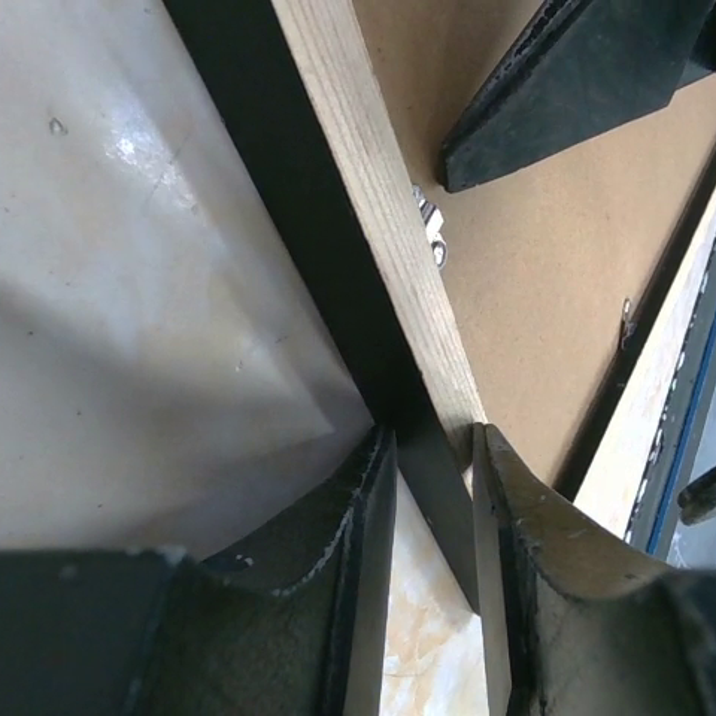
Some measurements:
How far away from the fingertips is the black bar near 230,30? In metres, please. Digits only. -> 0.093
